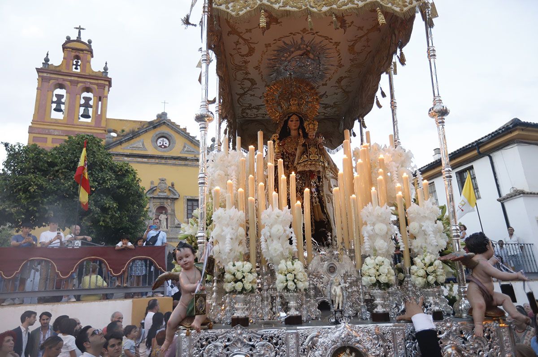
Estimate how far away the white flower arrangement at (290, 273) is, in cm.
326.4
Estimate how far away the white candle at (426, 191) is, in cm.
393.3
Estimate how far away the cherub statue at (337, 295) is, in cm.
337.5
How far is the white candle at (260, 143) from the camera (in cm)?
414.1
